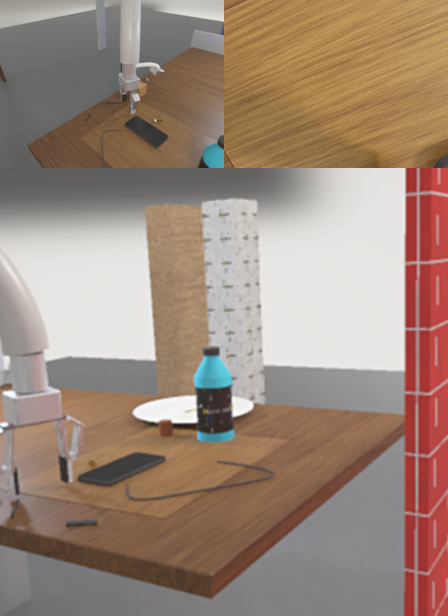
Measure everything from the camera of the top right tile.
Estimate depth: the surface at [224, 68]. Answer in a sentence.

Its depth is about 5.7 inches.

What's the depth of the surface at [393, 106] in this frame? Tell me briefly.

6.1 inches from the camera.

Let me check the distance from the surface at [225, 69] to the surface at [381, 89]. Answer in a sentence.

I get 2.2 inches.

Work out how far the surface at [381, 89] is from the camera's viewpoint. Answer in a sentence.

The depth is 6.0 inches.

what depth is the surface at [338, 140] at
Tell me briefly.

Somewhere near 6.3 inches.

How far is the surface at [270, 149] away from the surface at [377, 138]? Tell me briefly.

Best guess: 1.6 inches.

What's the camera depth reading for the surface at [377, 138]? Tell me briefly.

Estimated at 6.3 inches.

